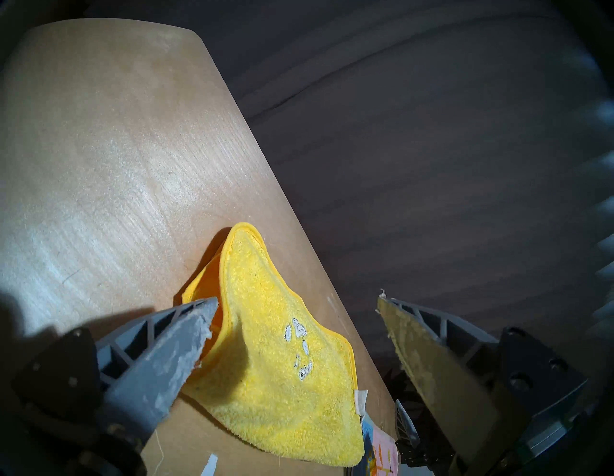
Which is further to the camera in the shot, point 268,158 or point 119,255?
point 268,158

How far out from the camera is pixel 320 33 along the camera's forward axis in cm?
66.5

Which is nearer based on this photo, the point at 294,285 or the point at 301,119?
the point at 294,285

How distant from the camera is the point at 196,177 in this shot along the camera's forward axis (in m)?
0.225

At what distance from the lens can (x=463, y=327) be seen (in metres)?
0.069

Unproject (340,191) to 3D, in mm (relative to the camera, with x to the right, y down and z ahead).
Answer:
(152, -184, 937)

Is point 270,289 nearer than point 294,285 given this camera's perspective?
Yes

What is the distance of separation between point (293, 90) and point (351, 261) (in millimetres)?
750

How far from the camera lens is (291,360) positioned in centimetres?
24.4

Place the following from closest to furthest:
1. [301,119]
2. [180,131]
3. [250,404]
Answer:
1. [250,404]
2. [180,131]
3. [301,119]

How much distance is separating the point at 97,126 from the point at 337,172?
32.71 inches

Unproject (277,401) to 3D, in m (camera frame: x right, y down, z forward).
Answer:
(-0.023, 0.146, 0.194)

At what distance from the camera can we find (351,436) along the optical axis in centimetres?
25.9

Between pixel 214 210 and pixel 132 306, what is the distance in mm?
122

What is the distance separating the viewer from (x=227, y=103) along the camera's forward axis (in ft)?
1.020

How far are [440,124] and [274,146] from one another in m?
0.608

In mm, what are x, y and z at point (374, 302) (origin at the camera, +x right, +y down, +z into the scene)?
(368, 340, 1177)

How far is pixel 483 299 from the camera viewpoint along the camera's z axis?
1029 millimetres

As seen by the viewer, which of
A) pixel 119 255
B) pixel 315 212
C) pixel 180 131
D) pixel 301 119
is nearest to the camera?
pixel 119 255

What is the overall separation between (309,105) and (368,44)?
27.6 cm

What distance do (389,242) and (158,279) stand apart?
3.154 feet

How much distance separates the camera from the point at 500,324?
1083 millimetres

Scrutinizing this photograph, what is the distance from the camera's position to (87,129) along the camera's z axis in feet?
0.442
